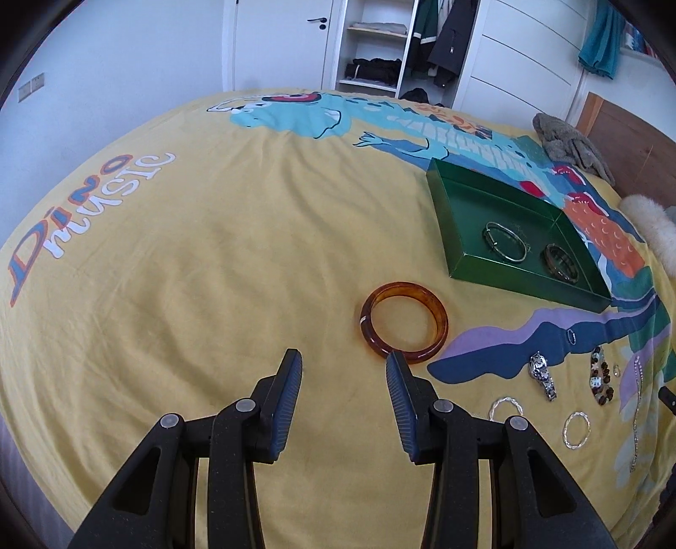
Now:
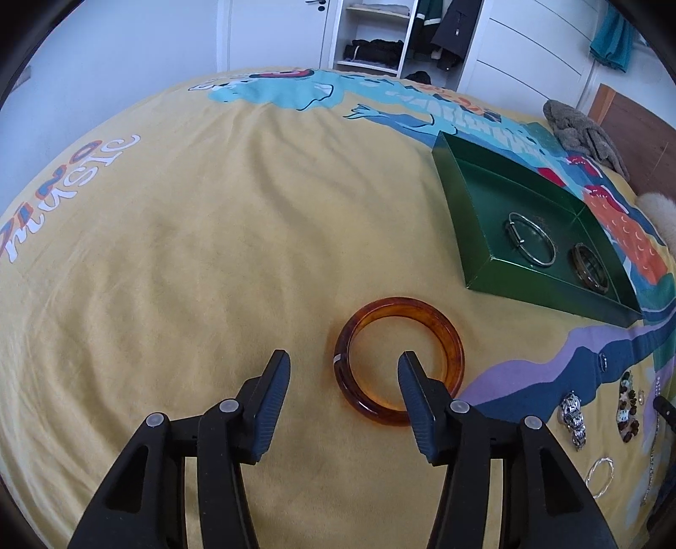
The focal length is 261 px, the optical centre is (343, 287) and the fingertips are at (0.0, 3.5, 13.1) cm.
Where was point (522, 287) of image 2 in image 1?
[495, 277]
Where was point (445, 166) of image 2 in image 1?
[435, 187]
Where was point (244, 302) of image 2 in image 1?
[299, 285]
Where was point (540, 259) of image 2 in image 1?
[512, 256]
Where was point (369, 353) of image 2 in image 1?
[383, 318]
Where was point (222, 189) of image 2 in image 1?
[267, 205]
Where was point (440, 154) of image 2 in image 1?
[432, 177]
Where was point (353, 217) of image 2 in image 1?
[368, 228]
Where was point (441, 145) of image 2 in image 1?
[433, 169]
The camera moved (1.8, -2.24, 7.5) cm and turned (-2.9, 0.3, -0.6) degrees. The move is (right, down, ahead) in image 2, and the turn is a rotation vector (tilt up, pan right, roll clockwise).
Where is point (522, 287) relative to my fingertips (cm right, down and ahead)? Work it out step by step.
Match in image 1: (495, 277)
Lens distortion: too large to triangulate
Depth by eye ≈ 16.0 cm
Right of the camera ≈ 13.2 cm
Down from the camera ≈ 0.0 cm
From the fingertips = (right, down, depth) - fingertips = (13.2, 0.0, 16.0) - (0.0, 3.5, 13.1) = (13.2, -3.5, 2.9) cm
Is that point where the fingertips would close? no
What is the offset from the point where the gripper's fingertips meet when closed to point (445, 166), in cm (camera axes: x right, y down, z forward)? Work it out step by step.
Match in image 1: (435, 187)
Lens distortion: too large to triangulate
Depth by eye ≈ 23.8 cm
Right of the camera ≈ 10.7 cm
Down from the camera ≈ -12.8 cm
From the fingertips = (right, down, depth) - fingertips = (10.7, -12.8, 23.8) - (0.0, 3.5, 13.1) = (10.7, -16.3, 10.7) cm
Is that point where the fingertips would close? no
